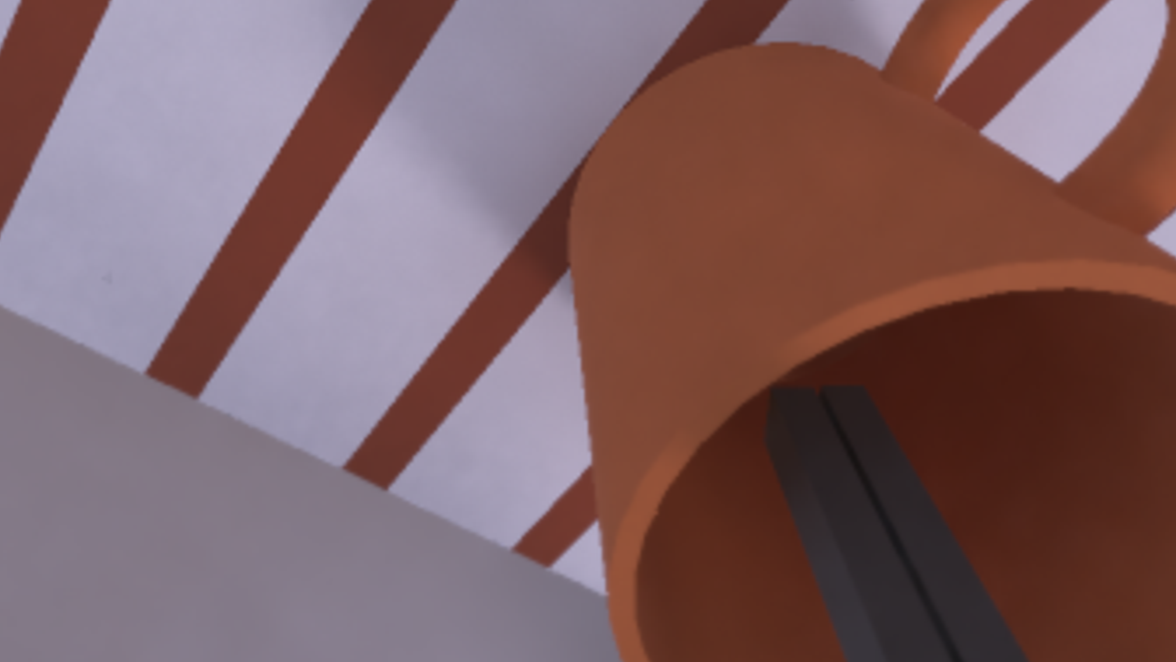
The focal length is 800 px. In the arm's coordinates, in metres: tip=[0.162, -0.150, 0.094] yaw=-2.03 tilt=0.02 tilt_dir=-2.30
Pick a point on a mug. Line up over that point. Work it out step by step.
Mug: at (1002, 404)
Spot straight below the gripper: (716, 224)
Gap right in the picture ≈ 0.046 m
Gap up in the picture ≈ -0.020 m
Picture right, in the arm's axes = (cos(yaw), sin(yaw)) = (cos(-2.03), sin(-2.03)) = (-0.443, -0.896)
Picture up, in the arm's axes = (-sin(yaw), cos(yaw)) = (0.896, -0.443)
Move = gap right · picture right + gap up · picture up = 0.046 · (-0.443, -0.896) + (-0.020) · (0.896, -0.443) = (-0.038, -0.032) m
Target = tip + move = (0.162, -0.150) + (-0.038, -0.032) = (0.124, -0.182) m
Distance to move = √((-0.038)² + (-0.032)²) = 0.050 m
Already lined up (within 0.02 m)? 0.050 ≥ 0.02, so no
